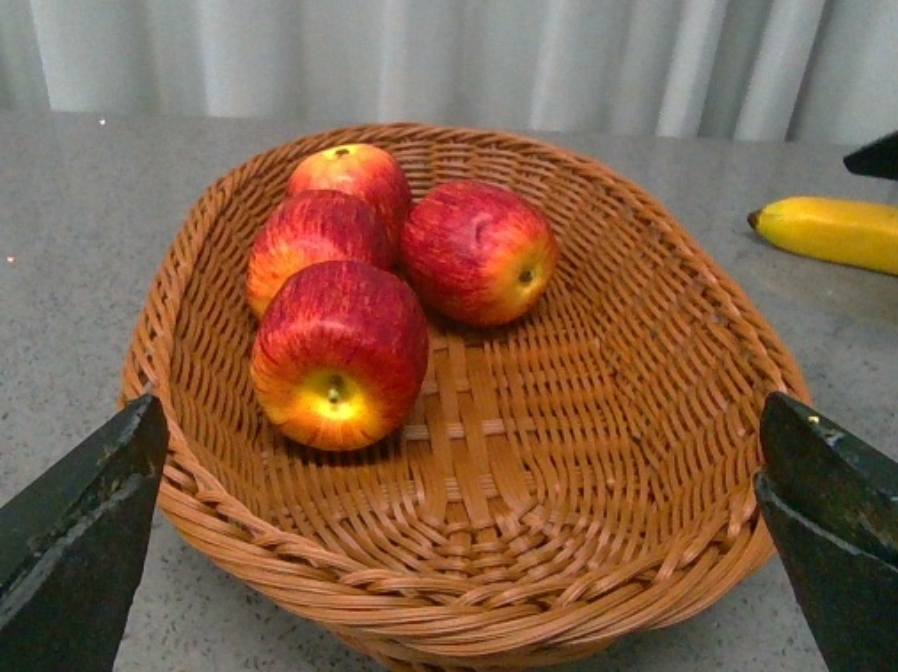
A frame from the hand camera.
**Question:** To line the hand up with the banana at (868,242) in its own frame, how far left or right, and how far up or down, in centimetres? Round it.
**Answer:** Go 29 centimetres right and 14 centimetres down.

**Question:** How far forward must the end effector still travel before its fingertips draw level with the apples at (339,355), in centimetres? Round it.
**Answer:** 12 centimetres.

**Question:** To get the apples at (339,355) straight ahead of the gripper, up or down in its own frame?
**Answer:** Move the gripper down.

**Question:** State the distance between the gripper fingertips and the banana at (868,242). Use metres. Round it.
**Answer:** The banana at (868,242) is 0.44 metres away.

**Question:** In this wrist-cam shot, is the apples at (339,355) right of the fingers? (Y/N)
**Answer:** N

